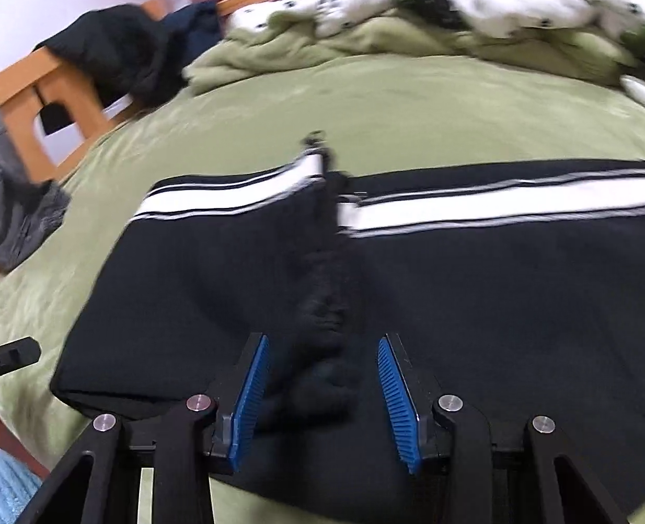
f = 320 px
Query: Which has the lower depth value, the spot at x=481, y=259 or the spot at x=274, y=463?
Result: spot at x=274, y=463
Query: is the spot at x=456, y=224 closer than 4 inches to the camera
Result: nope
Query: From this vantage point, how far off is the spot at x=99, y=231? Use inches.
Result: 15.5
